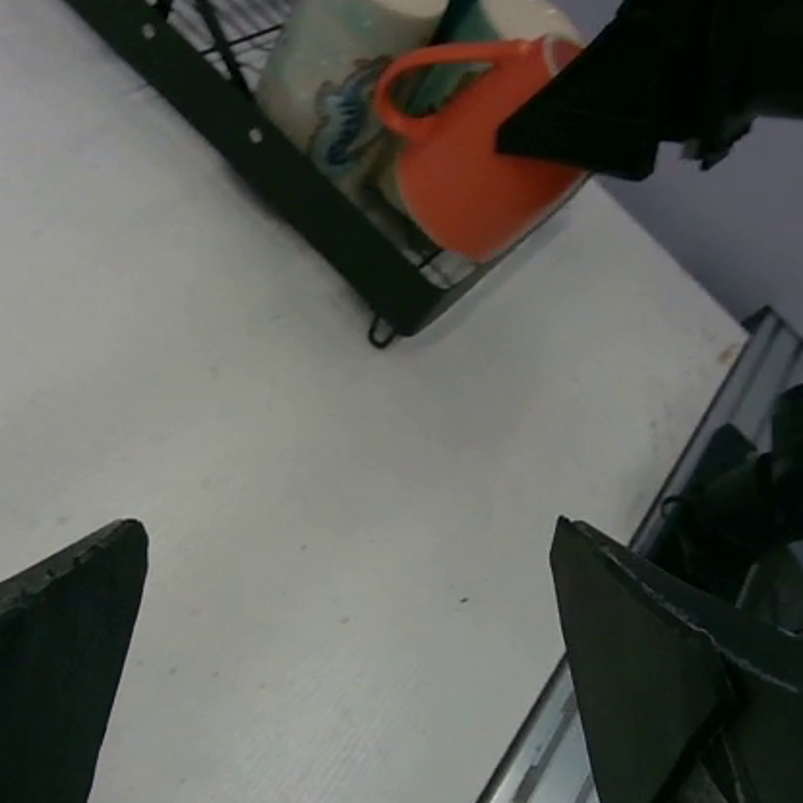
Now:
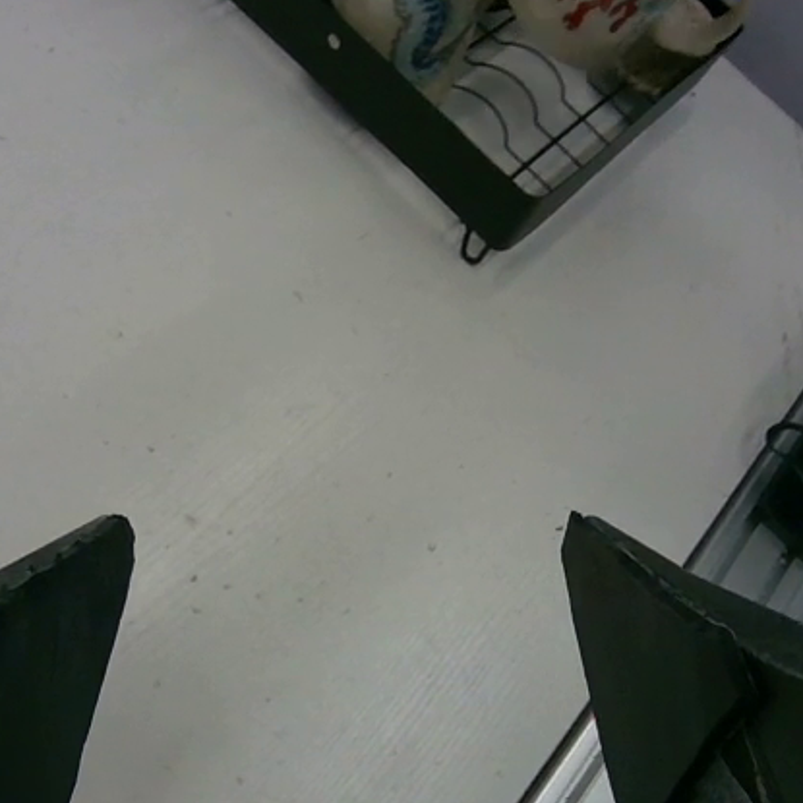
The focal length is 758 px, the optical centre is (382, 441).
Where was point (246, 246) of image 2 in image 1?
[163, 321]
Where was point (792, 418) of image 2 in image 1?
[665, 495]
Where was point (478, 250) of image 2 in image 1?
[385, 335]
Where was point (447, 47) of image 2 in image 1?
[361, 148]
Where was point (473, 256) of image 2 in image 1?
[380, 340]
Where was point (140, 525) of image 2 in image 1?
hidden
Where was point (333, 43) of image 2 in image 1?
[255, 137]
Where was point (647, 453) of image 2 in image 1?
[540, 528]
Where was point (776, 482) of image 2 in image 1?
[653, 555]
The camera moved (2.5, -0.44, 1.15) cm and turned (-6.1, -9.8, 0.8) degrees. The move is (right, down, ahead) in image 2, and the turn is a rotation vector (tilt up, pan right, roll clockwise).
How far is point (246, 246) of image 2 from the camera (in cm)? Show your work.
In image 1: (163, 321)
Lens distortion: small
Without the rotation = (163, 321) rotated by (6.1, 9.8, -0.8) degrees = (293, 244)
Parallax in x = 293 - 246 = 47 px
Pixels from centre = 293 - 382 = -89 px
Depth = (focal length × move right - pixels from centre × move ahead) / parallax = (758 × 2.5 - (-89) × 1.15) / 47 = (1895 - (-102.35)) / 47 = 1997.35 / 47 = 42.5 cm
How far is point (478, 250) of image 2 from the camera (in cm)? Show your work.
In image 1: (385, 335)
Lens distortion: small
Without the rotation = (385, 335) rotated by (6.1, 9.8, -0.8) degrees = (515, 248)
Parallax in x = 515 - 478 = 37 px
Pixels from centre = 515 - 382 = 133 px
Depth = (focal length × move right - pixels from centre × move ahead) / parallax = (758 × 2.5 - 133 × 1.15) / 37 = (1895 - 152.95) / 37 = 1742.05 / 37 = 47.1 cm
